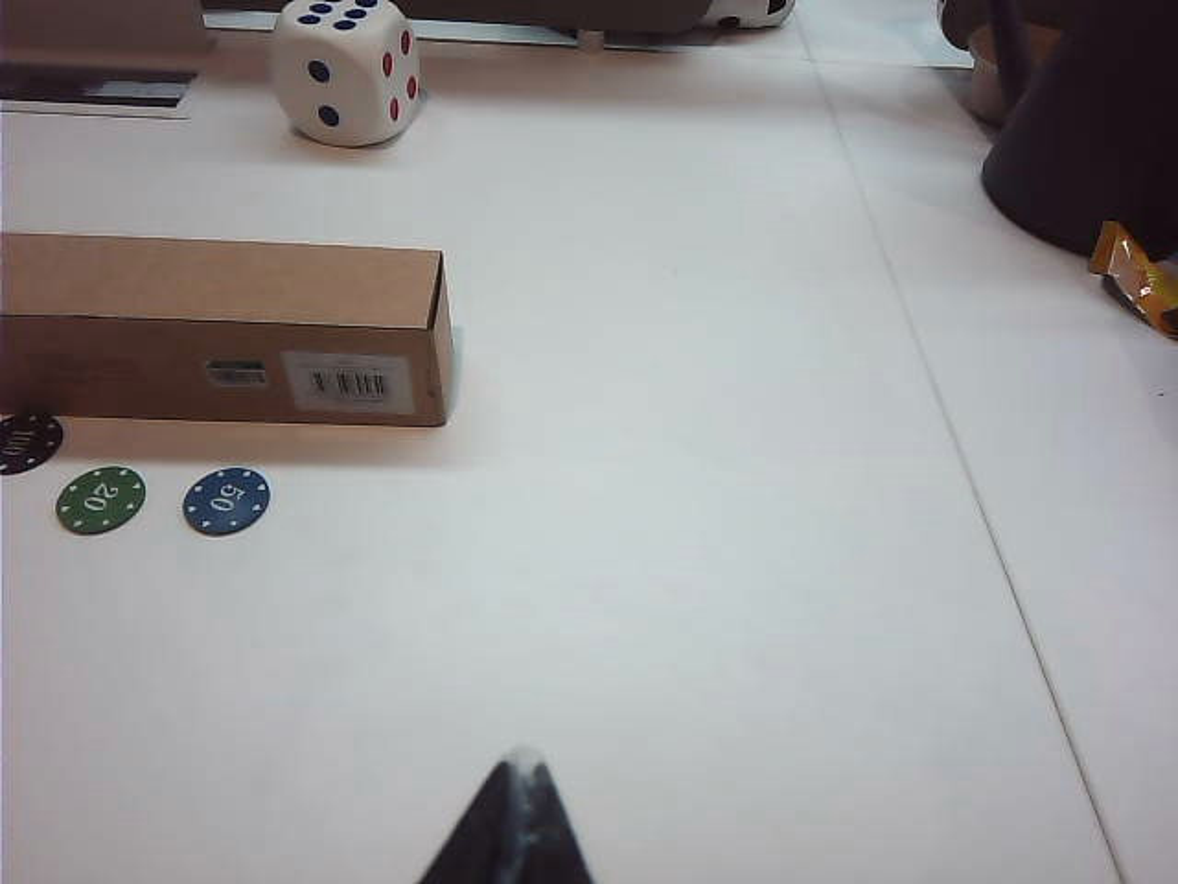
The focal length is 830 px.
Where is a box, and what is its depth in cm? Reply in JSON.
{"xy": [120, 326], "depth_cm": 39.0}
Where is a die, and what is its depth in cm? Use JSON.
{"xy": [345, 69], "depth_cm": 56.7}
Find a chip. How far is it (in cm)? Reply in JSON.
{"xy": [227, 501], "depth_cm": 39.9}
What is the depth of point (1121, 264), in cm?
54.3
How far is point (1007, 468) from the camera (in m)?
0.444
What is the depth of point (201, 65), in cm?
68.2
